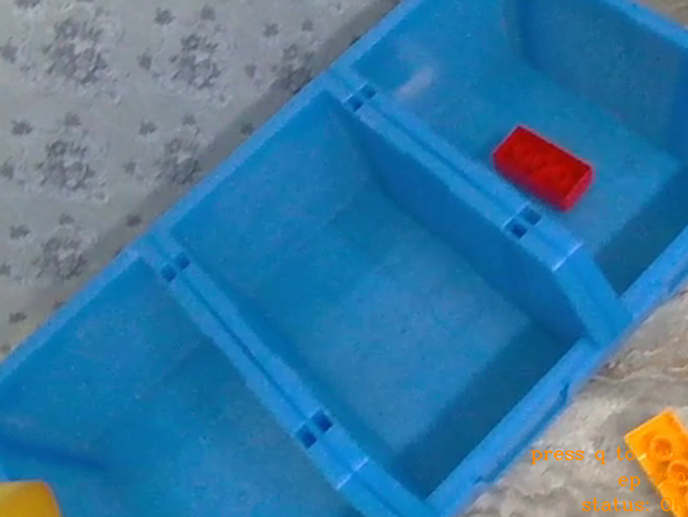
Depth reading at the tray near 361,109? 44.2 centimetres
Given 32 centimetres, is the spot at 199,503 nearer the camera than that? No
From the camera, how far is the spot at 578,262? 36.7 centimetres
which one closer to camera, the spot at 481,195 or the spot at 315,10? The spot at 481,195
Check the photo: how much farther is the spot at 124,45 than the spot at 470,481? 9.5 centimetres
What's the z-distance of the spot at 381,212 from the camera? 53.4 centimetres
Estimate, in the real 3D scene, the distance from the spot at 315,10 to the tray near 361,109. 15.1 centimetres
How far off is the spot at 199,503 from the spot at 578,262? 29.3 centimetres
